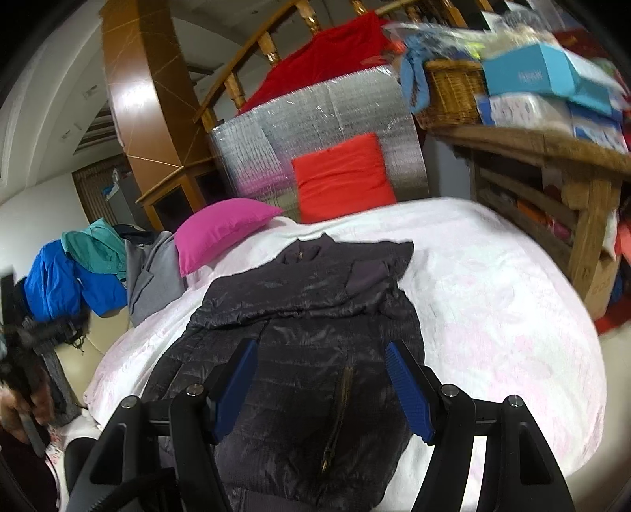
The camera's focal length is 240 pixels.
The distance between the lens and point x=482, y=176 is 86.6 centimetres.
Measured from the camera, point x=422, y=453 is 18.9 centimetres away.
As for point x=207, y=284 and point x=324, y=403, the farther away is point x=207, y=284.
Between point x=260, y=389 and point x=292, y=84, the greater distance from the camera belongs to point x=292, y=84.
